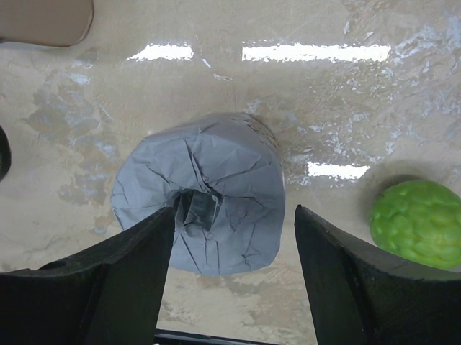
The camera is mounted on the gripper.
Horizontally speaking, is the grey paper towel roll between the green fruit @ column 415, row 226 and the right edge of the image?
no

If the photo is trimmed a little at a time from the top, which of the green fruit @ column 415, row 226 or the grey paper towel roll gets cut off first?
the grey paper towel roll

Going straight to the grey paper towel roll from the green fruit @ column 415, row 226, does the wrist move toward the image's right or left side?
left

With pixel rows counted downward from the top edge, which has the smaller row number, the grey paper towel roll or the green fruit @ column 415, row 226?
the grey paper towel roll

